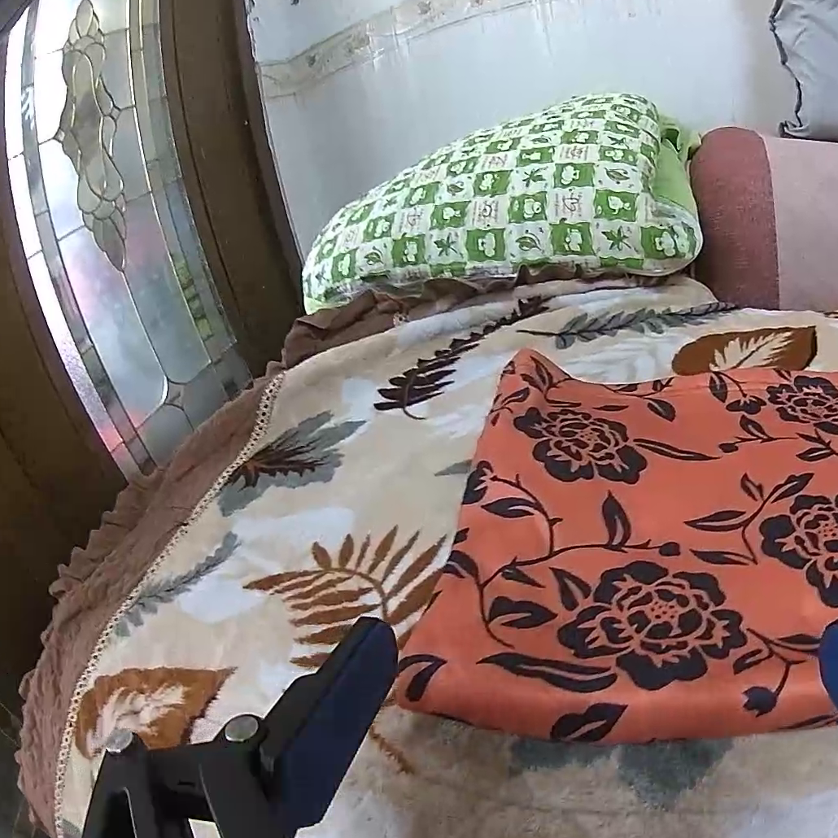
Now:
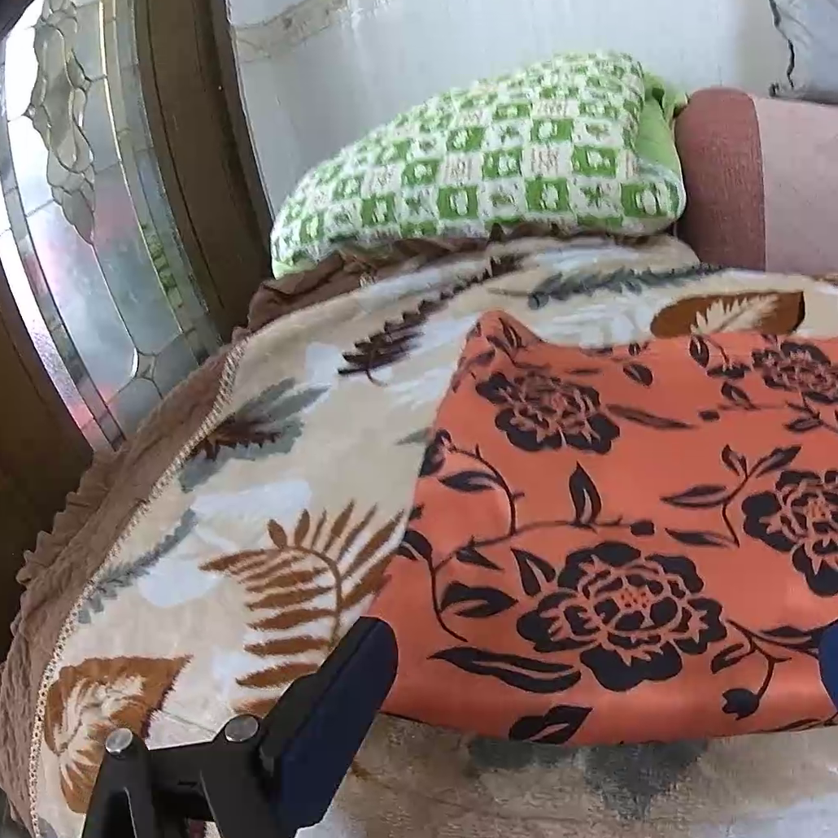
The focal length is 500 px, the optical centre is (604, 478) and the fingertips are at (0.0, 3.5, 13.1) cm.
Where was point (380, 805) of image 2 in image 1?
[427, 800]
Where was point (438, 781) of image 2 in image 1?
[482, 777]
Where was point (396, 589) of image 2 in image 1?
[446, 603]
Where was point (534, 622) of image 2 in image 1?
[573, 633]
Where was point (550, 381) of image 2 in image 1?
[581, 416]
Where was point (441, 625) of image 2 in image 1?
[489, 634]
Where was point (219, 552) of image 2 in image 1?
[262, 572]
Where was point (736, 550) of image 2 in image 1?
[754, 567]
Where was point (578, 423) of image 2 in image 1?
[608, 455]
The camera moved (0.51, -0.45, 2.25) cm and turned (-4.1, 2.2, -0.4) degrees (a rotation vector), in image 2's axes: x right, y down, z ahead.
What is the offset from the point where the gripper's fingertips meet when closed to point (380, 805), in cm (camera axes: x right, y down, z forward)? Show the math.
In image 1: (427, 800)
Lens distortion: too large to triangulate
Estimated depth ≈ 13.8 cm
Right of the camera ≈ -8.1 cm
Down from the camera ≈ 11.8 cm
Offset = (right, down, depth) − fingertips = (-8.1, 11.8, 13.8) − (0.0, 3.5, 13.1) = (-8.1, 8.3, 0.7) cm
Would closing now pinch that exact spot? no
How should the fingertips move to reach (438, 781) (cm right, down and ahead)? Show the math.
In image 1: (482, 777)
Lens distortion: too large to triangulate
Estimated depth ≈ 14.9 cm
Right of the camera ≈ -6.0 cm
Down from the camera ≈ 10.9 cm
Offset = (right, down, depth) − fingertips = (-6.0, 10.9, 14.9) − (0.0, 3.5, 13.1) = (-6.0, 7.4, 1.8) cm
Would closing now pinch that exact spot? no
